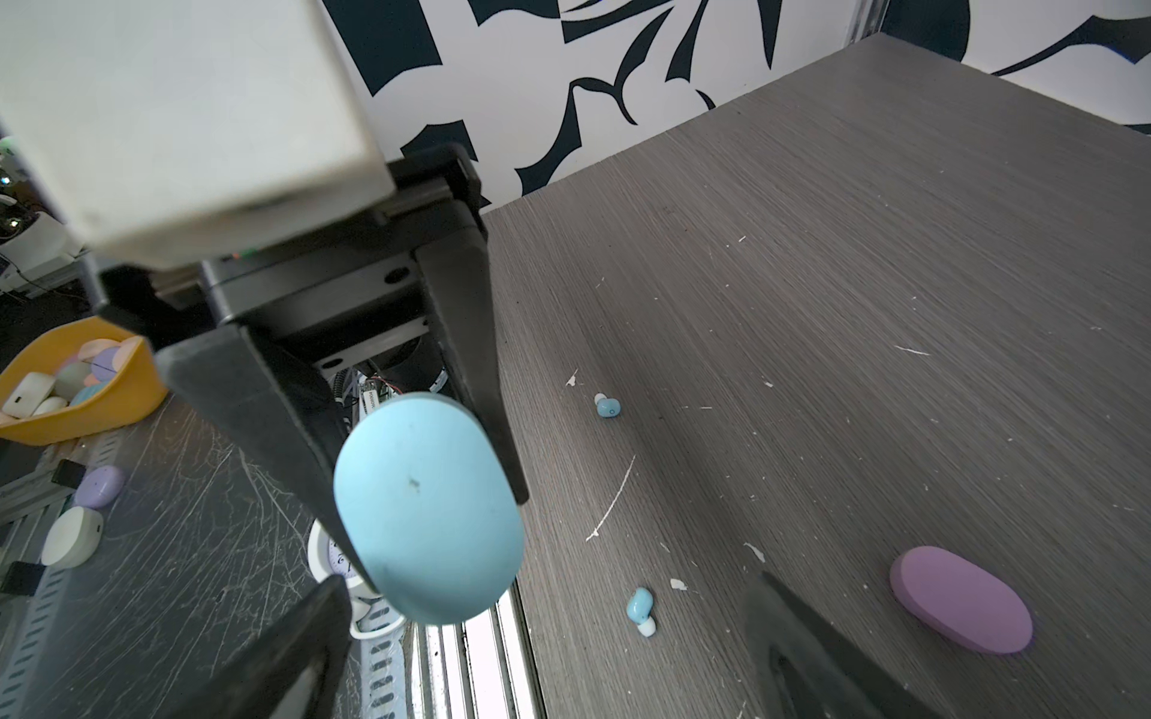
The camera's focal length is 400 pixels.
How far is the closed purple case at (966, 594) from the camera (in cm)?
22.3
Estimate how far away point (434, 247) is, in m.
0.11
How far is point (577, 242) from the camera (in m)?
0.51
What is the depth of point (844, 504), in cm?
29.1
